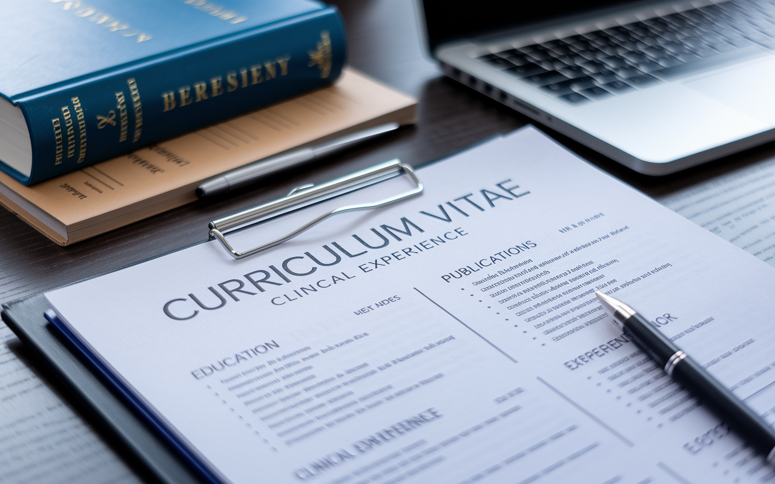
### How far is the book spine at (179, 93) from the silver pen on book at (284, 161)? Don't use digits.
Seven centimetres

### I'm wondering how far the spot at pixel (100, 363) is from the metal clipboard clip at (312, 198). Don't use digits.
Fourteen centimetres

### Estimate the true distance between the spot at pixel (114, 301) and the spot at pixel (151, 383). Don't use digits.
Five centimetres

### is the spot at pixel (114, 301) closer than 21 centimetres to the camera
Answer yes or no.
No

### Checking: how far is the metal clipboard clip at (312, 198) from my camera right now? Don't use digits.
Fifty-three centimetres

### Am I right that the book spine is closer to the camera than the spot at pixel (151, 383), or not? Answer yes or no.
No

### Which is at a greater distance from the camera, the spot at pixel (100, 363) or the silver pen on book at (284, 161)?
The silver pen on book at (284, 161)

